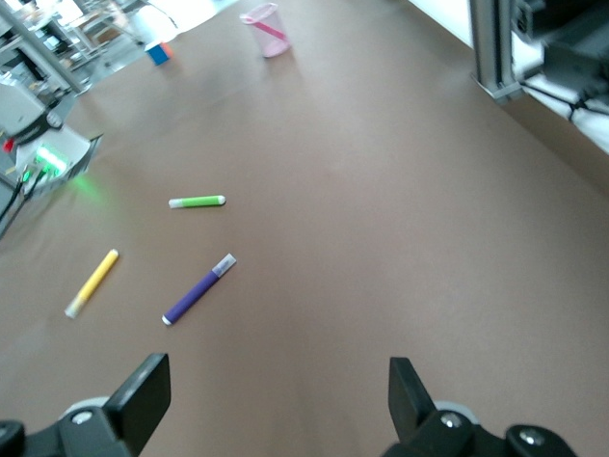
the surface at [305, 59] depth (from camera) (centimeters) = 88
farther target (the surface at [155, 157], the surface at [562, 158]) = surface at [155, 157]
the surface at [43, 205] depth (centimeters) = 99
the surface at [387, 328] distance to camera (centimeters) = 39
